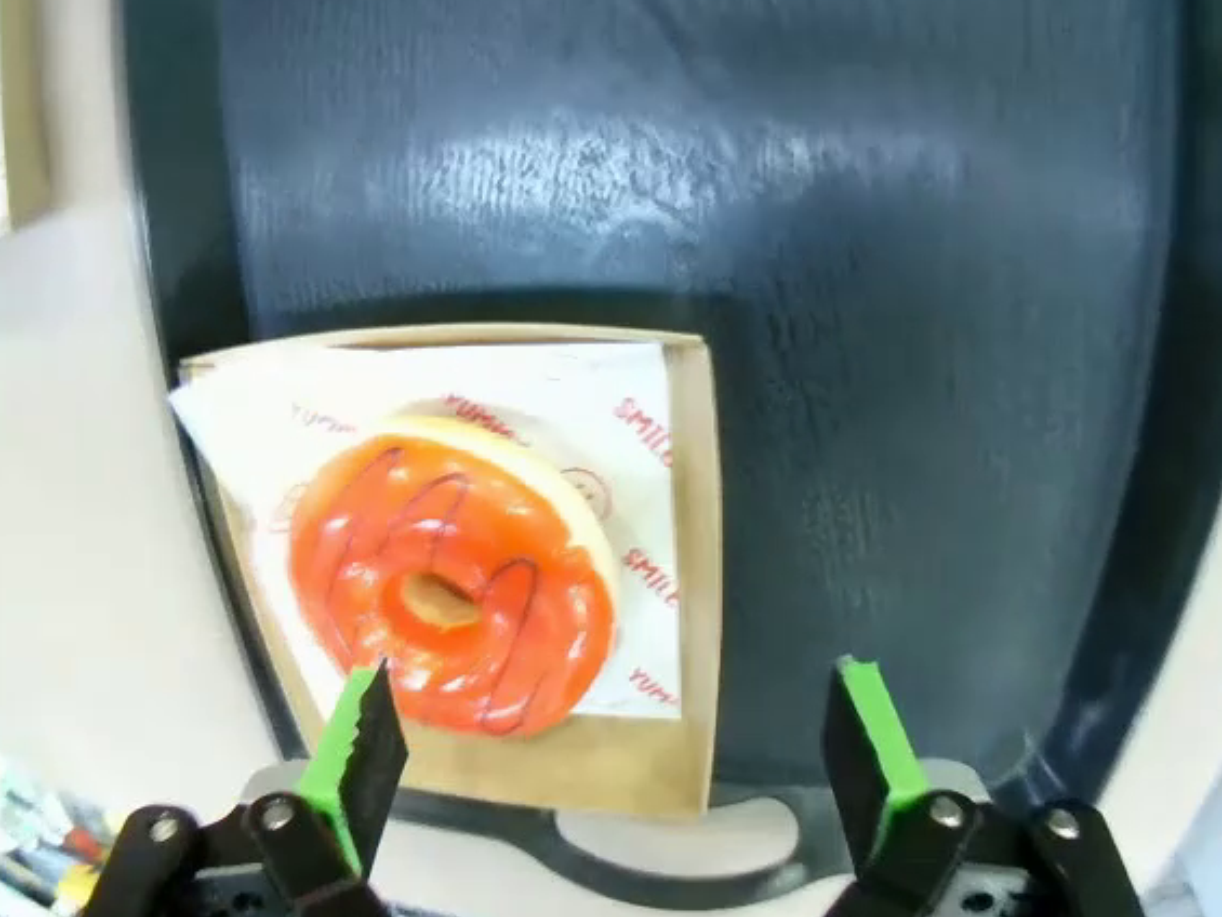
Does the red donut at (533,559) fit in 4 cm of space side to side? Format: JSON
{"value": false}
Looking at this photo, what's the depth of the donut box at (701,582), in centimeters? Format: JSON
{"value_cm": 18.6}
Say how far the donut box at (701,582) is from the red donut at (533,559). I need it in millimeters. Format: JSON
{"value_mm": 41}
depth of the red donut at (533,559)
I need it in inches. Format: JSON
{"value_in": 7.3}
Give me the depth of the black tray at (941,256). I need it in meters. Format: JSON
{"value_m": 0.172}
